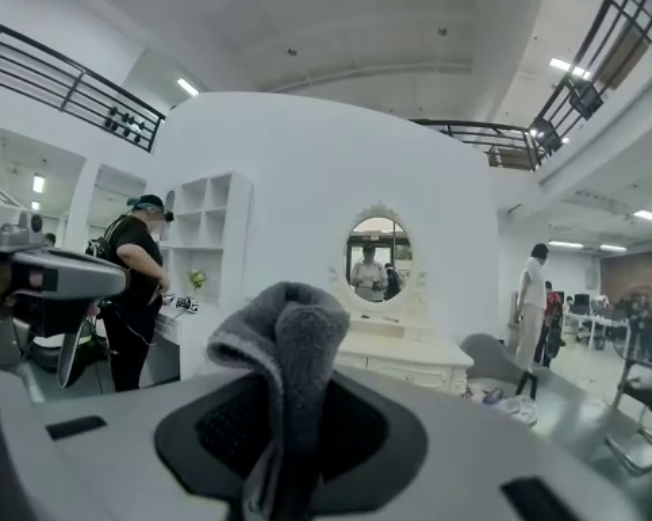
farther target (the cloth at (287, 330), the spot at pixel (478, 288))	The spot at pixel (478, 288)
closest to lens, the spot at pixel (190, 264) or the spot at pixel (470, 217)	The spot at pixel (470, 217)
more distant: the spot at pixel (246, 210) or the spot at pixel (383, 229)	The spot at pixel (246, 210)
